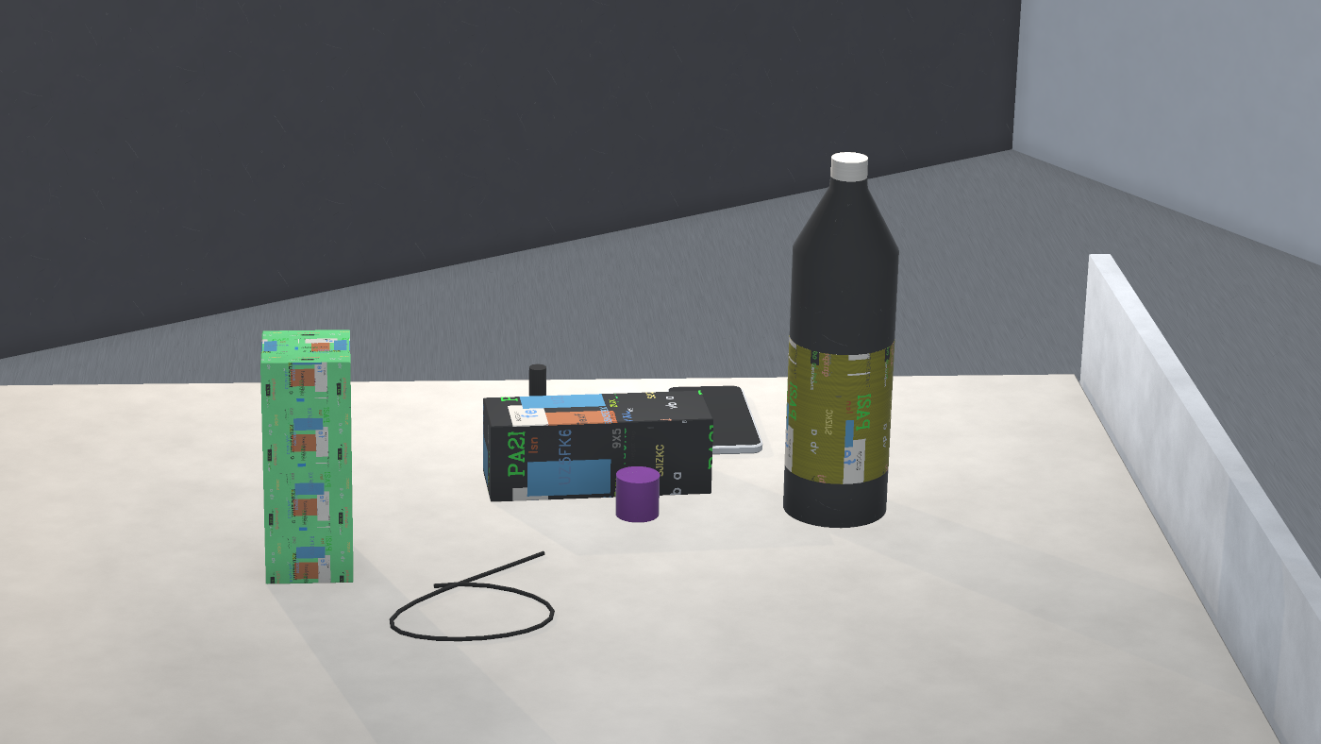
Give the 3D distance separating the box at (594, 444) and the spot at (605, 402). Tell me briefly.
Approximately 5 centimeters.

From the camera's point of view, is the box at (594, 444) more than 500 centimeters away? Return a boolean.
false

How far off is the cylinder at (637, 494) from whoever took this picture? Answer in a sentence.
The depth is 273 centimeters.

